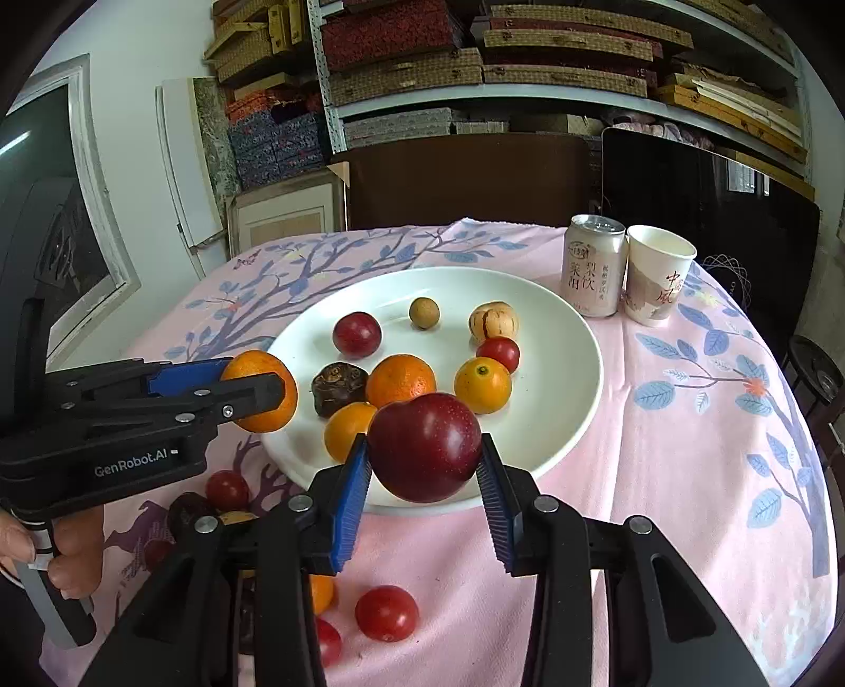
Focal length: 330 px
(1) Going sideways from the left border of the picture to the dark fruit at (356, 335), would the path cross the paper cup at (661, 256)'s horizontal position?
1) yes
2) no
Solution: 2
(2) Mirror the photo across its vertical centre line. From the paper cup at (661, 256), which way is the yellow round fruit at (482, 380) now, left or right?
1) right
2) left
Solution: 1
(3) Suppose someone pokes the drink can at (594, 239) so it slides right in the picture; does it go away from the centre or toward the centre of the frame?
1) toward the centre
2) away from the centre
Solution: 2
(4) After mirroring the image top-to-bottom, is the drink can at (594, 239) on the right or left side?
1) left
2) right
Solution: 2
